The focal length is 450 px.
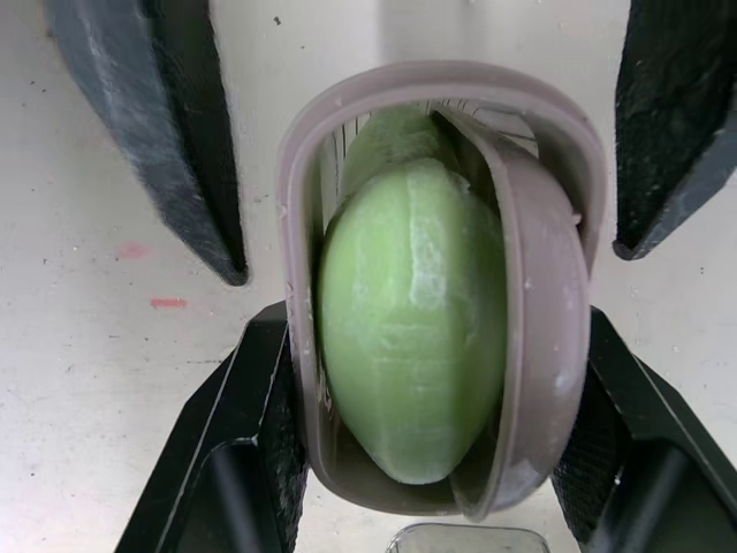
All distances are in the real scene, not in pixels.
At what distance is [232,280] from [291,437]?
0.083 ft

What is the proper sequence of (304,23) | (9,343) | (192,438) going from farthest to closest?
(9,343) → (304,23) → (192,438)

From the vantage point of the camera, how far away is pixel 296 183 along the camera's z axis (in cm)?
6.1

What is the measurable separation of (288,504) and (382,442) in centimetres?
1.9

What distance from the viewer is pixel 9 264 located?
13.6 centimetres

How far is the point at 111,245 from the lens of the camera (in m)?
0.136

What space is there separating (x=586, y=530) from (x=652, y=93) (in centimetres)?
6.7

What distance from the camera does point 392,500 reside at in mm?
68

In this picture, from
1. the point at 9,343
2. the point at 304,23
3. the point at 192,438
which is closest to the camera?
the point at 192,438

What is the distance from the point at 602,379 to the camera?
0.214 feet

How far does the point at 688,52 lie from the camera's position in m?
0.062

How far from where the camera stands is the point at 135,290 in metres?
0.141

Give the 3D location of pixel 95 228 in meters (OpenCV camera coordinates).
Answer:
(-0.083, -0.014, 0.134)

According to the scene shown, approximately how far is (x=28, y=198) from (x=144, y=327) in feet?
0.165

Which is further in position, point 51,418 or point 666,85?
point 51,418

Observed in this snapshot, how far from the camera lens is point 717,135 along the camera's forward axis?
0.197 ft

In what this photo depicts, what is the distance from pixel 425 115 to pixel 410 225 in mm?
30

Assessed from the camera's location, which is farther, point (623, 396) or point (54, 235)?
point (54, 235)

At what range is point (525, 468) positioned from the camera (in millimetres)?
60

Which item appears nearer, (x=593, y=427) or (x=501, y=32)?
(x=593, y=427)

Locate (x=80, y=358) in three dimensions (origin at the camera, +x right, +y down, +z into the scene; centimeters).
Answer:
(-9.6, 2.7, 14.7)

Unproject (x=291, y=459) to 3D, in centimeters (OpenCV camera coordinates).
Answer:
(-1.2, 2.8, 6.8)

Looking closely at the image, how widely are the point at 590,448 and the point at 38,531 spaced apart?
0.200 m
